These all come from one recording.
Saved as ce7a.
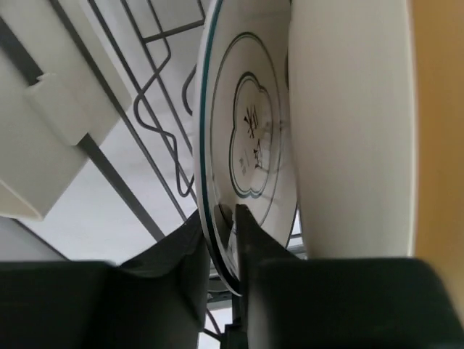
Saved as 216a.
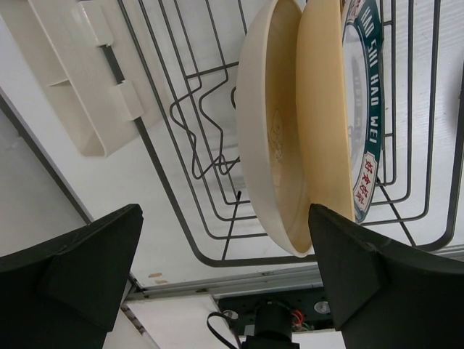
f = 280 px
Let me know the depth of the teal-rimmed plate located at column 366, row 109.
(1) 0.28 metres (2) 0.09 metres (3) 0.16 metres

1

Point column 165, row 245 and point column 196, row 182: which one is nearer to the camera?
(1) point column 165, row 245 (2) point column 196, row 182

2

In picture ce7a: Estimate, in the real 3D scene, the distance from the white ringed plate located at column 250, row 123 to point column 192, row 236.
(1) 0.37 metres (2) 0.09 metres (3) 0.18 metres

2

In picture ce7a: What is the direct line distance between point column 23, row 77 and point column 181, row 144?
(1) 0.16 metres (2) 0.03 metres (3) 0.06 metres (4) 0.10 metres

1

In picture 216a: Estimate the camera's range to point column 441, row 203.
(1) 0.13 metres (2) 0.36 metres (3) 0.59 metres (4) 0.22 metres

2

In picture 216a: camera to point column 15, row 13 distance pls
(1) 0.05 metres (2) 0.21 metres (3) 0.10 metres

2

